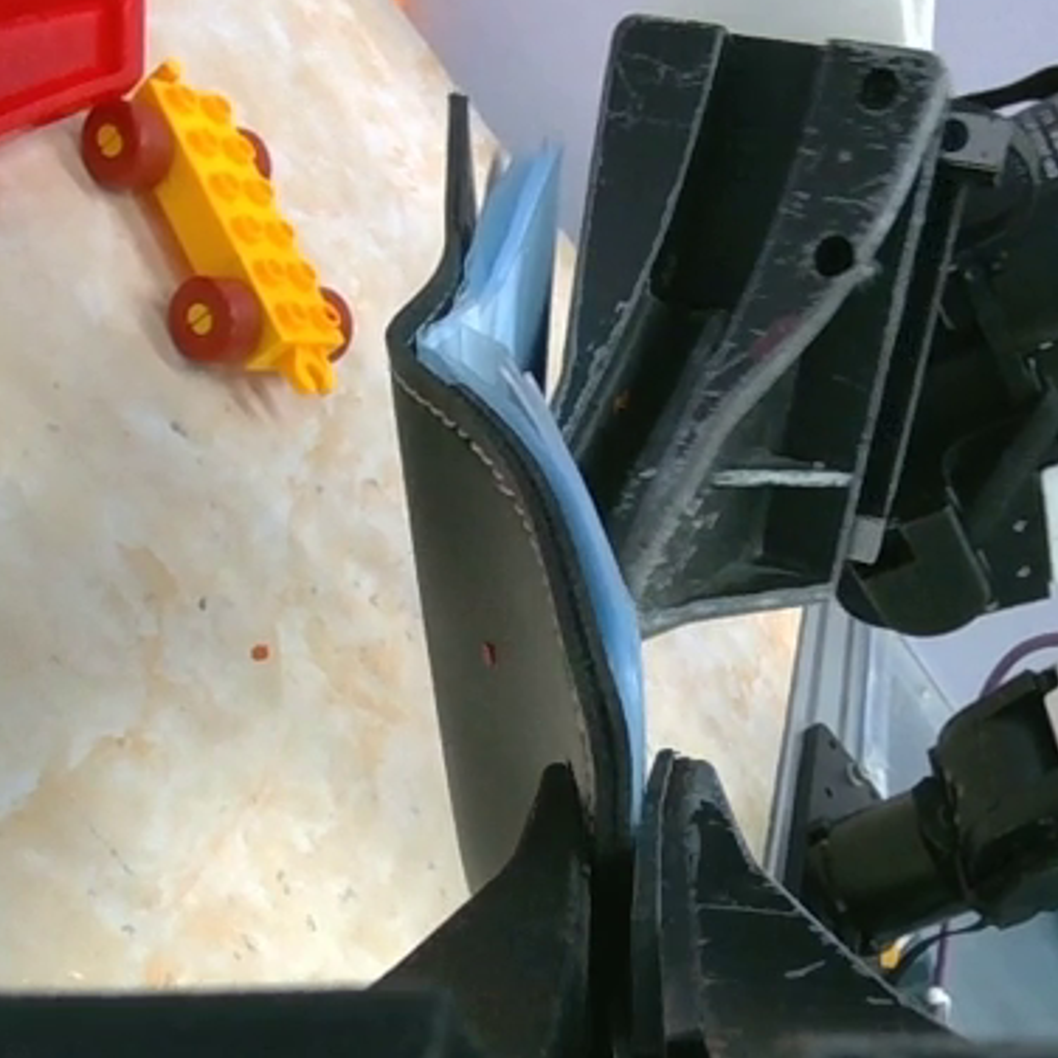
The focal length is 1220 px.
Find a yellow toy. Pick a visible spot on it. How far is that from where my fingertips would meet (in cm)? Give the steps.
Where the fingertips would meet: pixel (639, 788), depth ≈ 14.9 cm
Yellow toy: pixel (257, 319), depth ≈ 38.3 cm
Forward = object depth − fingertip depth = 38.3 − 14.9 = 23.4 cm
Right of the fingertips ≈ -12.1 cm
Down from the fingertips ≈ -11.8 cm
Total distance = √(forward² + right² + down²) = √(23.4² + (-12.1)² + (-11.8)²) = 28.9 cm
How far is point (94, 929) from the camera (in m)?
0.28
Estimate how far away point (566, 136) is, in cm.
72.2
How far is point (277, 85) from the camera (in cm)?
50.7
